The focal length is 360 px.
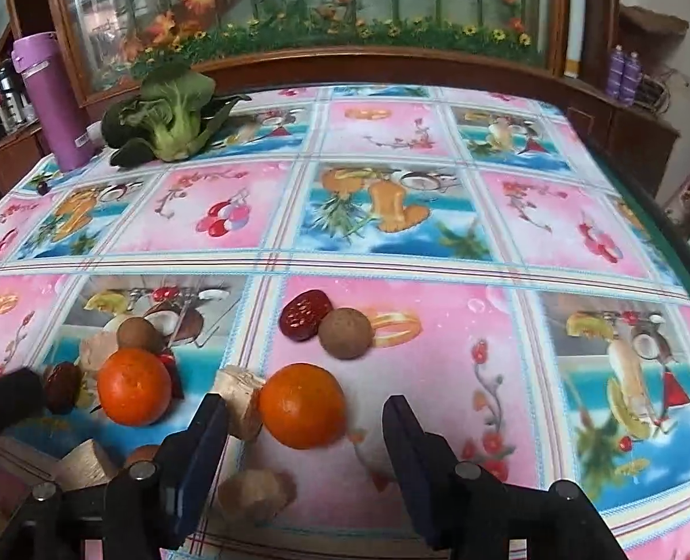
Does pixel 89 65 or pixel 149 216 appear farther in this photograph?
pixel 89 65

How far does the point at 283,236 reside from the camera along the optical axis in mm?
222

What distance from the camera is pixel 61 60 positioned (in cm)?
28.5

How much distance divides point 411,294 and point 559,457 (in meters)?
0.112

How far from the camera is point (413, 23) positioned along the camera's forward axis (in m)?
0.957

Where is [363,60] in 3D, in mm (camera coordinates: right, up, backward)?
(77, 701, -976)

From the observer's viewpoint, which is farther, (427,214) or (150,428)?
(427,214)

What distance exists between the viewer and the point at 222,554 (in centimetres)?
9.4

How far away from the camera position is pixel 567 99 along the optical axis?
96.8cm

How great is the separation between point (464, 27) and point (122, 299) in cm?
129.8

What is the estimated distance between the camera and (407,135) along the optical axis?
1.128 feet

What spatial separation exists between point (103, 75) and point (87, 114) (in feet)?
0.557

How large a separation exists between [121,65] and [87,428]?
1419mm

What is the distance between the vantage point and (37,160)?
0.957 meters

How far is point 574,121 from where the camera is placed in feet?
3.269

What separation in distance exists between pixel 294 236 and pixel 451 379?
0.129m

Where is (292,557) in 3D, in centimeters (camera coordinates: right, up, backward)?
(-1.6, -9.7, -9.6)

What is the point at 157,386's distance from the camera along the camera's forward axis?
125 mm

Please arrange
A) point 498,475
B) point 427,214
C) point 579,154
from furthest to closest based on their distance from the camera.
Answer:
point 579,154
point 427,214
point 498,475

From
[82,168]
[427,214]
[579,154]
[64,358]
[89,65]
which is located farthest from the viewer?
[89,65]

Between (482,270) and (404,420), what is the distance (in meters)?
0.130

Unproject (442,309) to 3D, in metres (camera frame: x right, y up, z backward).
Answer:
(0.050, -0.015, -0.178)
